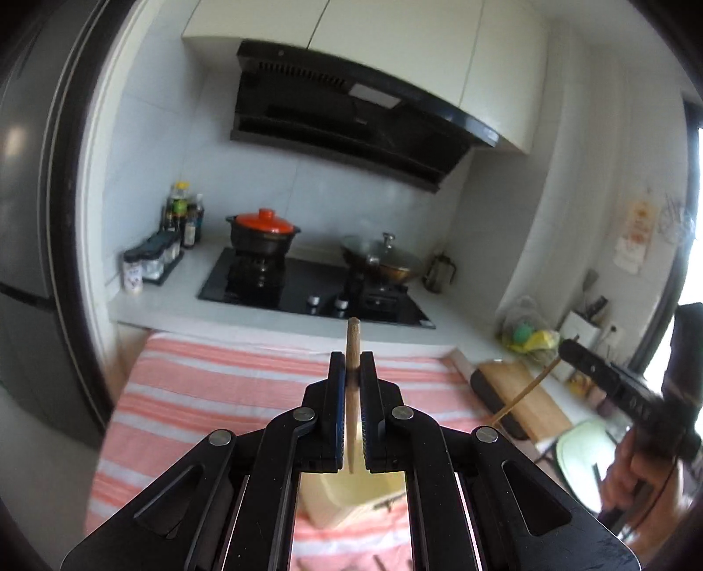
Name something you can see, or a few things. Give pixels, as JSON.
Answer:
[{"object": "chopstick", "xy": [353, 387]}]

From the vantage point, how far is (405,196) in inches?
45.72

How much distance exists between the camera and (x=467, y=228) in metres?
1.15

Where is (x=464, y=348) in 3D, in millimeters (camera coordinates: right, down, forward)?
(374, 188, 814)

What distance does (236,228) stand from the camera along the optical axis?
760mm

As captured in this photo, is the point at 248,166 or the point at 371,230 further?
the point at 371,230

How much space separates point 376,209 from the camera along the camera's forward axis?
1.16 metres

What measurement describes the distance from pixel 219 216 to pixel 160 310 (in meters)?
0.58

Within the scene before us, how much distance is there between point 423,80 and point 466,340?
86.2 cm

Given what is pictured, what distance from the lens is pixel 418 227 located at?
4.067 feet

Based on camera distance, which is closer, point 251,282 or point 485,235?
point 251,282

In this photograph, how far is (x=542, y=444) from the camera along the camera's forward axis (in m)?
0.45

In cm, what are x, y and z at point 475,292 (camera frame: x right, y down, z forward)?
(53.0, 0.8, 105.7)

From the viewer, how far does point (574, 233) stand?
2.494 ft

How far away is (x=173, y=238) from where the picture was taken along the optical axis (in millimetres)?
734

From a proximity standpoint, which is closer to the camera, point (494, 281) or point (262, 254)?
point (262, 254)

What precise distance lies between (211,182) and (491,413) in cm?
125.8

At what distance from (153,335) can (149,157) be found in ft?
1.67
